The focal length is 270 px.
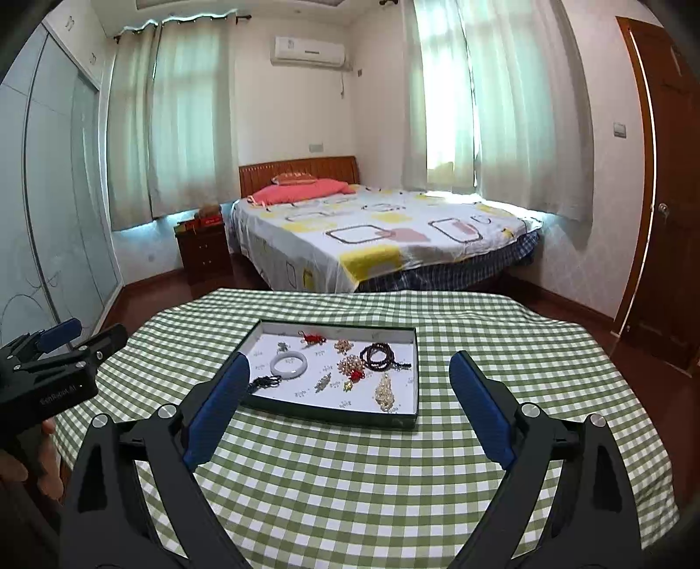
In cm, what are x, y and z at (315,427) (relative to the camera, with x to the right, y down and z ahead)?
(-5.1, 21.1, 35.0)

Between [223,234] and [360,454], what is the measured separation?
2264 mm

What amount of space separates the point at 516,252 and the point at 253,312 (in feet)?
4.571

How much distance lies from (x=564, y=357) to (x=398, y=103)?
8.444ft

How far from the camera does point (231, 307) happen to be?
69.0cm

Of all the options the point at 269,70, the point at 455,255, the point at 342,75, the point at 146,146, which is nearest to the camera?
the point at 455,255

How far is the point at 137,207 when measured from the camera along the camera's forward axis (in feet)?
5.958

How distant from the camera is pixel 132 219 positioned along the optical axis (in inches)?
72.19

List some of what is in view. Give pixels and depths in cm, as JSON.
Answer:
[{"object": "small trinkets", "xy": [324, 383], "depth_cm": 43.0}, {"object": "tray", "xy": [333, 414], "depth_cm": 34.4}]

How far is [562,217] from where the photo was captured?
4.205 ft

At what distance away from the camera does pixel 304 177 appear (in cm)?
239.0

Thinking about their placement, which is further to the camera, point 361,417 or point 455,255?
point 455,255

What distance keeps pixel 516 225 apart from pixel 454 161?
74.0 centimetres

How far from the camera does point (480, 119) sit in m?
1.472

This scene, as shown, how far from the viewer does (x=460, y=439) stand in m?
0.307

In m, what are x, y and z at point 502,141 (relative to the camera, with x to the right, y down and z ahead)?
(1.008, -0.935, 1.398)

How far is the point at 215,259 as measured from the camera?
7.179ft

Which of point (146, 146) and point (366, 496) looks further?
point (146, 146)
